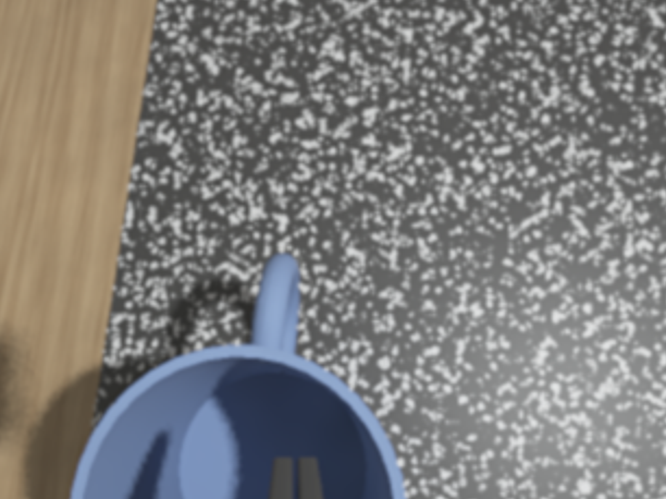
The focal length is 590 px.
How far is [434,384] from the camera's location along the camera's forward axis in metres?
0.263

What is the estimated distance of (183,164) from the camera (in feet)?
0.941

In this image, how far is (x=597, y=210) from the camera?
284mm

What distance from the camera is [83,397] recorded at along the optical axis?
26.0 centimetres

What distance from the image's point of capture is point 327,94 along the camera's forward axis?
11.68 inches

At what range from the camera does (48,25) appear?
0.306 metres

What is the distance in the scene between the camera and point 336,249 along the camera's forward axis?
0.278 m

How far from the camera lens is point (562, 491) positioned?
0.830 ft
